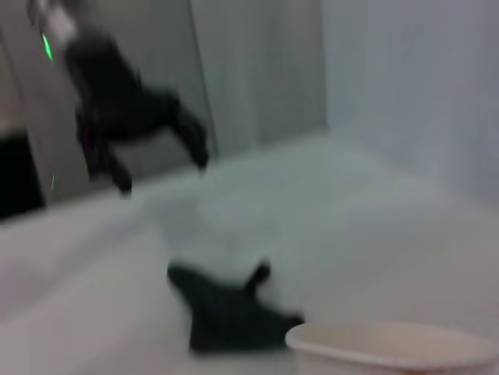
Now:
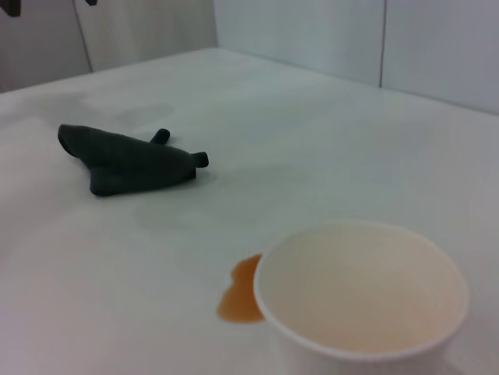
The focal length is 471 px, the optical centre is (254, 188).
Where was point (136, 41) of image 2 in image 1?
[250, 115]
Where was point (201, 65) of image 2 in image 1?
[309, 160]
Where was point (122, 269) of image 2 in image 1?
out of view
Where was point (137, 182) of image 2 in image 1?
[233, 343]
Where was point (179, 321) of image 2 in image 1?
out of view
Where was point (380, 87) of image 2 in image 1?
out of view
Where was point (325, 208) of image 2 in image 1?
out of view
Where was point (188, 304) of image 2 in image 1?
out of view
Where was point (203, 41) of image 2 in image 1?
[314, 118]
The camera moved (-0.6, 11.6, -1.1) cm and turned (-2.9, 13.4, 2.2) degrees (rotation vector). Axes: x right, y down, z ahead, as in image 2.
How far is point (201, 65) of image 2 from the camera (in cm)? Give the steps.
In image 1: (309, 160)
Lens distortion: small
With the camera's turn undone = (309, 160) rotated by (2.9, -13.4, -2.2) degrees = (197, 136)
Disparity in y = 136 - 65 = 71 px
Pixels from centre = 136 - 188 = -52 px
Depth = (focal length * move down - pixels from centre * move ahead) / disparity = (471 * 11.6 - (-52) * (-1.1)) / 71 = (5463.6 - 57.2) / 71 = 5406.4 / 71 = 76.1 cm
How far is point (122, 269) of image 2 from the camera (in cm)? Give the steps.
In image 1: out of view, so can't triangulate
Depth: about 31.1 cm
